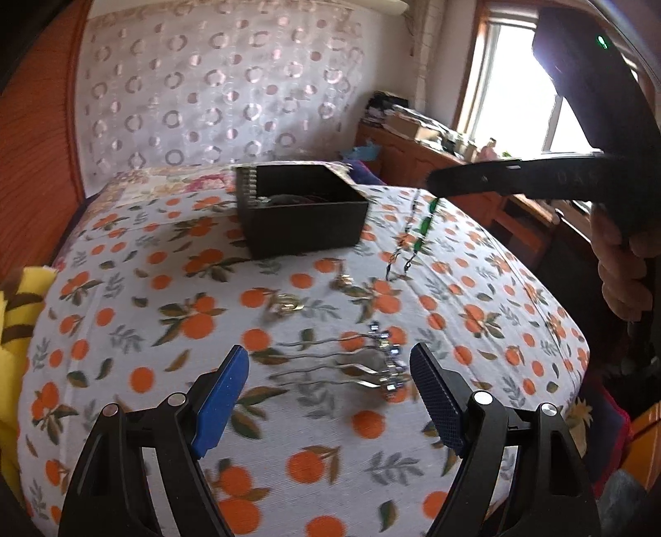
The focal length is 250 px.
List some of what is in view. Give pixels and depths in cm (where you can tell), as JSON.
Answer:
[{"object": "black box", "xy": [304, 219], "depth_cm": 23.7}, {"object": "silver hair comb", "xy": [393, 367], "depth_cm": 18.0}, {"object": "gold ring", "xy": [285, 306]}, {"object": "wooden counter", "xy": [405, 153], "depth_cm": 164.6}]

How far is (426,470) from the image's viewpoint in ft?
0.398

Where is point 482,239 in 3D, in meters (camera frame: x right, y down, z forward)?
(0.272, -0.075, 0.391)

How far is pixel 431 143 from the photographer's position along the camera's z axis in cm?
154.3

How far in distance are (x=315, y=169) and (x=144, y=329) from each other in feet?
0.943

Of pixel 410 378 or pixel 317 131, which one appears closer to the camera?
pixel 410 378

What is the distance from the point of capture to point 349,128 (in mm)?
2005

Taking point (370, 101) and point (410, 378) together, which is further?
point (370, 101)

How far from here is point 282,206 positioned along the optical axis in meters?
0.218

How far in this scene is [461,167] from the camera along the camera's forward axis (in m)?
0.124

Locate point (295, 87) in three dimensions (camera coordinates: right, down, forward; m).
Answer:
(-0.281, -1.547, 1.588)

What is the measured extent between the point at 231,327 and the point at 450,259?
279mm

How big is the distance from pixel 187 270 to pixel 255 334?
0.334 feet

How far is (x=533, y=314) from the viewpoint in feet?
0.852

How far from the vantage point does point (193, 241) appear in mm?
253

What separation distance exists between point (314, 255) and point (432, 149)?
1602mm

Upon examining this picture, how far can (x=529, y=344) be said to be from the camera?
8.56 inches

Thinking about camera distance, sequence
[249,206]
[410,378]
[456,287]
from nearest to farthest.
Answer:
[410,378] < [249,206] < [456,287]
